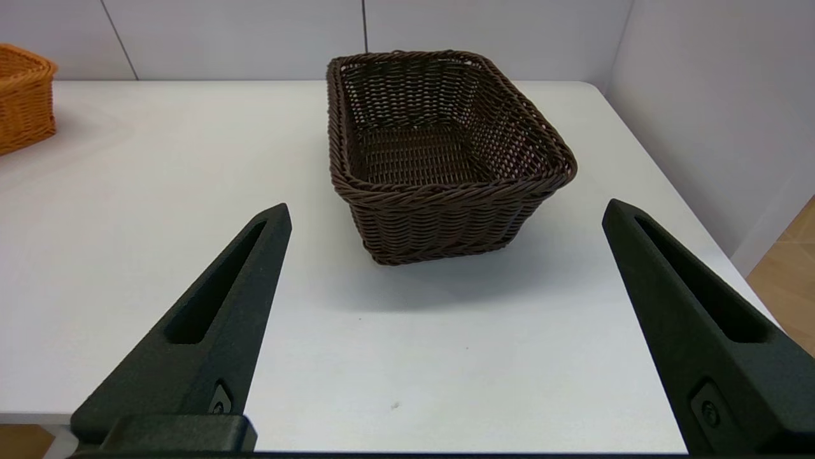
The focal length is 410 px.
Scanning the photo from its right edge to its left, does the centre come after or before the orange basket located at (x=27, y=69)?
Before
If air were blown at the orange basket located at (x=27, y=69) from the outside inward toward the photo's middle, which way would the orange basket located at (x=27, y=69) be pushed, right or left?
Right
